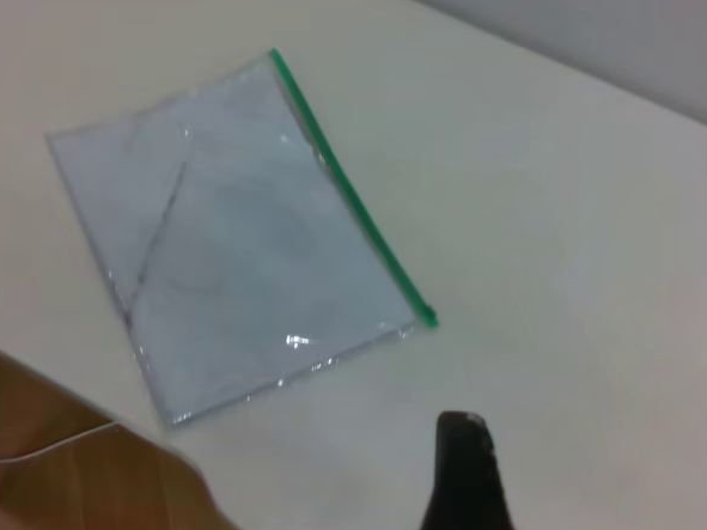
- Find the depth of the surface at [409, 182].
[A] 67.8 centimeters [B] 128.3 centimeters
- [A] 67.8 centimeters
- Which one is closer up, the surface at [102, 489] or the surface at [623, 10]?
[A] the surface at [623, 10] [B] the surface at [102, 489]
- [A] the surface at [623, 10]
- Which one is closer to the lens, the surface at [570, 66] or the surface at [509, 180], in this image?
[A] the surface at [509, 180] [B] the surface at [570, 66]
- [A] the surface at [509, 180]
